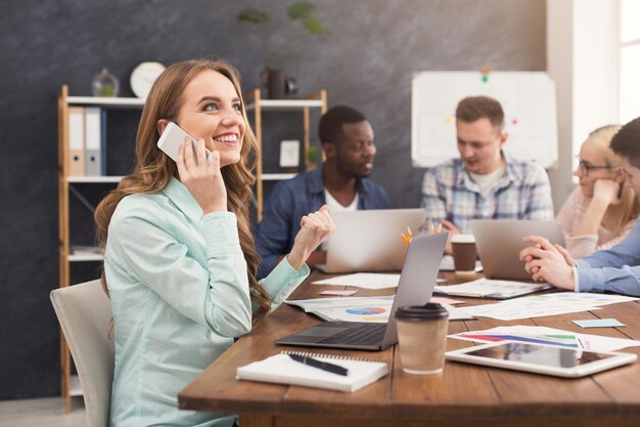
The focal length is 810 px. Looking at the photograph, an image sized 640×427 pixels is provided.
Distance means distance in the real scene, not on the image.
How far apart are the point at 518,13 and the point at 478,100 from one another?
4.22 feet

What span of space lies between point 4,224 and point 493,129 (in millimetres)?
2605

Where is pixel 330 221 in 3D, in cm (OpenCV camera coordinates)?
(3, 2, 196)

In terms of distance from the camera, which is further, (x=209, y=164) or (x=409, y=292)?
(x=209, y=164)

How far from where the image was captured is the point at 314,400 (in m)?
1.08

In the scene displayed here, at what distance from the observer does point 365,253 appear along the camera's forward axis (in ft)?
9.32

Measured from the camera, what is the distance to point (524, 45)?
4.75 m

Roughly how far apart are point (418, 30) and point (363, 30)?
32 cm

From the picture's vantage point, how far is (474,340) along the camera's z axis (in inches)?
59.1

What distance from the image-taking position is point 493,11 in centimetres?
473

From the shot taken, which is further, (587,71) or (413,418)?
(587,71)

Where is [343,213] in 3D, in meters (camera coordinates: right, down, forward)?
(0.08, 0.00, 2.82)

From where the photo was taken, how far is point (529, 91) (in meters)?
4.45

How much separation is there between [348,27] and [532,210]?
1652 millimetres

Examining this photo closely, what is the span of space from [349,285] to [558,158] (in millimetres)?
2466

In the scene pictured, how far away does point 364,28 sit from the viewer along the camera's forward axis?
15.2ft

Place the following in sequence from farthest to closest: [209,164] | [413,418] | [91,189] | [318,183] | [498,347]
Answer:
[91,189] > [318,183] > [209,164] > [498,347] > [413,418]

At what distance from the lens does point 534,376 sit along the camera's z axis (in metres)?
1.19

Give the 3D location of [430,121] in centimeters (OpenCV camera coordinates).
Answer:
(61, -51, 446)

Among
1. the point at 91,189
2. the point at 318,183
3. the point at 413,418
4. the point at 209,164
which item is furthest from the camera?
the point at 91,189

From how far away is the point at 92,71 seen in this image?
4.41 m

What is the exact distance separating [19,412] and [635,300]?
3224mm

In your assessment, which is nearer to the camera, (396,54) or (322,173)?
(322,173)
